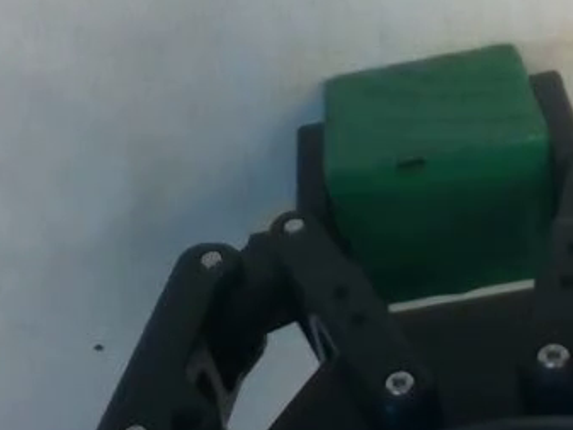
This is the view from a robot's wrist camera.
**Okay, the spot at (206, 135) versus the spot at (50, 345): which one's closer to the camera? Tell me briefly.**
Pretty sure it's the spot at (206, 135).

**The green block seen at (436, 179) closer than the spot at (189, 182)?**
yep

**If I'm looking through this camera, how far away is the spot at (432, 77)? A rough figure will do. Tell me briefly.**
0.25 m.

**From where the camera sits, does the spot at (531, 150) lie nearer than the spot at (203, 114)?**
yep

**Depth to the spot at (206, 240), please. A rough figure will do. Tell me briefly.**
0.30 m.

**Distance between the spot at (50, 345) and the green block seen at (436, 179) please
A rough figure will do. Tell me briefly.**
I get 0.16 m.

